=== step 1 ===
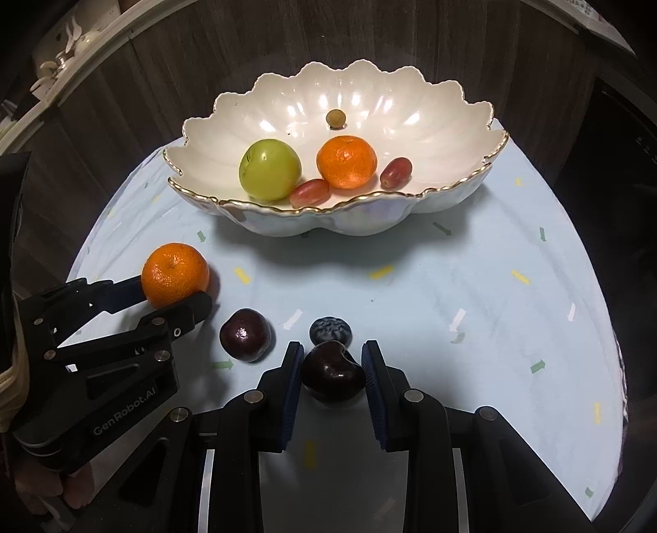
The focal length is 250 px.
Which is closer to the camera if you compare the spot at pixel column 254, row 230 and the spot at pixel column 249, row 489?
The spot at pixel column 249, row 489, by the look of it.
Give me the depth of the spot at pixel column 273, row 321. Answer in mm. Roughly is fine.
148 mm.
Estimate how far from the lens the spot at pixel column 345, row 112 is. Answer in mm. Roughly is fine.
Approximately 251 mm.
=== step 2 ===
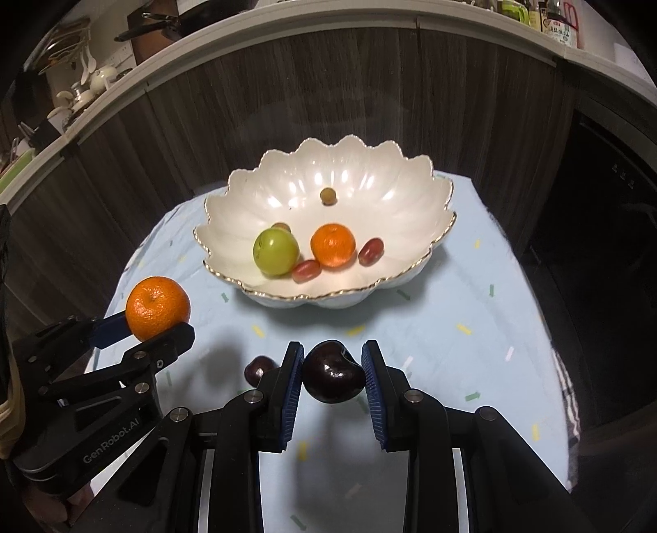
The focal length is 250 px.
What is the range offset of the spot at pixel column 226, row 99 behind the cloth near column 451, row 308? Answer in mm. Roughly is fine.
My estimate is 172 mm.
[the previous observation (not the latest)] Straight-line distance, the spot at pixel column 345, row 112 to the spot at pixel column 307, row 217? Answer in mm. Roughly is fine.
approx 222 mm
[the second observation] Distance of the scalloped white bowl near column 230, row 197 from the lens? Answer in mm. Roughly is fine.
Somewhere near 302 mm.
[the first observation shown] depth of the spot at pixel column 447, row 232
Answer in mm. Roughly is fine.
Looks like 165 mm.
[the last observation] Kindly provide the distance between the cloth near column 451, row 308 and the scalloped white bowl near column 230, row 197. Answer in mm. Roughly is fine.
I'd say 294 mm.
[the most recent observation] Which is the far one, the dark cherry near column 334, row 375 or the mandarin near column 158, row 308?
Probably the mandarin.
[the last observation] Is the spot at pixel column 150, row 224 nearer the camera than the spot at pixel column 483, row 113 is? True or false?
false
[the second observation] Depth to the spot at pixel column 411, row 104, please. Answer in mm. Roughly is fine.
The spot at pixel column 411, row 104 sits about 403 mm away.
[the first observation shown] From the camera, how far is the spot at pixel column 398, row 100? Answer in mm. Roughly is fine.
The depth is 229 mm.
